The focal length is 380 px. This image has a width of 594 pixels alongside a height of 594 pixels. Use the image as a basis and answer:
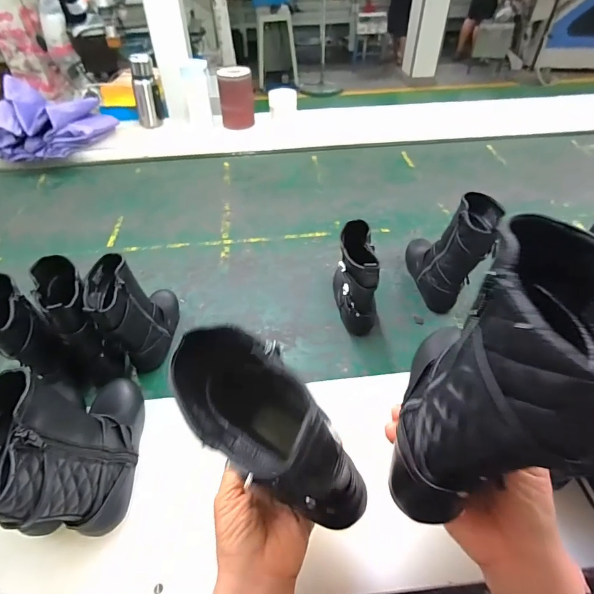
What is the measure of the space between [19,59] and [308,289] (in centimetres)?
128.7

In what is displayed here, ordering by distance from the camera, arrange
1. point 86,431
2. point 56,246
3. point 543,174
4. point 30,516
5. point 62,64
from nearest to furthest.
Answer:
point 30,516, point 86,431, point 56,246, point 543,174, point 62,64

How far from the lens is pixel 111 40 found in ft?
4.055

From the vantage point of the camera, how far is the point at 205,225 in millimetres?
893

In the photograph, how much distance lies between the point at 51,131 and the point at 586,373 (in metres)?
1.284

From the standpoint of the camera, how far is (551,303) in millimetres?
200

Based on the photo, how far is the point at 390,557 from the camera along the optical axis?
381mm

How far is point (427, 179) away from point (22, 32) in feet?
4.325

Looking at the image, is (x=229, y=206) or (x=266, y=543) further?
(x=229, y=206)

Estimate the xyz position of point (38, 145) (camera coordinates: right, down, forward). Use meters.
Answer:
(-0.724, -0.424, 1.049)

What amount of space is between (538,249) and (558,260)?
0.038 feet

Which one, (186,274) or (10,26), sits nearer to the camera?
(186,274)

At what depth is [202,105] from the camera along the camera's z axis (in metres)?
1.191

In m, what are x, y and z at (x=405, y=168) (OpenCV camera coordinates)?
(0.315, -0.375, 1.113)

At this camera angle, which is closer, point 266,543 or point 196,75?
point 266,543

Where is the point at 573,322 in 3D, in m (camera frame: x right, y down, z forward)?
(0.137, 0.013, 0.190)

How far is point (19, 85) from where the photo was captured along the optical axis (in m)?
1.062

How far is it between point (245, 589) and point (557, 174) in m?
1.187

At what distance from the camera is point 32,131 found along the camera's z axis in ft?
3.321

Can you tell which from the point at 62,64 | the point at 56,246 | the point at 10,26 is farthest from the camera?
the point at 62,64

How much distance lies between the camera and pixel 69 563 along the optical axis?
0.376 meters

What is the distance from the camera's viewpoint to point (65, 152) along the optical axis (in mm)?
1097

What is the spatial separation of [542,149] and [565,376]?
1299 mm
